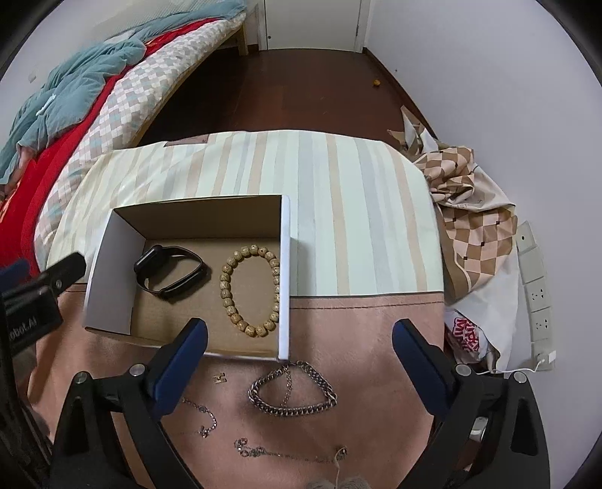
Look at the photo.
> Point to the open cardboard box, then give the depth in cm.
(284, 263), 15.1 centimeters
> which is deeper point (399, 329) or point (151, 95)
Answer in a sentence.
Point (151, 95) is further.
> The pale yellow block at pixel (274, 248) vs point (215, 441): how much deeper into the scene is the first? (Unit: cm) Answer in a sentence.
The camera can't see the pale yellow block from here.
> Does point (277, 403) or point (352, 66) sit farther from the camera? Answer in a sentence.
The more distant is point (352, 66).
> Where in the image do you see a black wristband, and how far from the camera (in cm)?
(169, 272), 21.7 centimeters
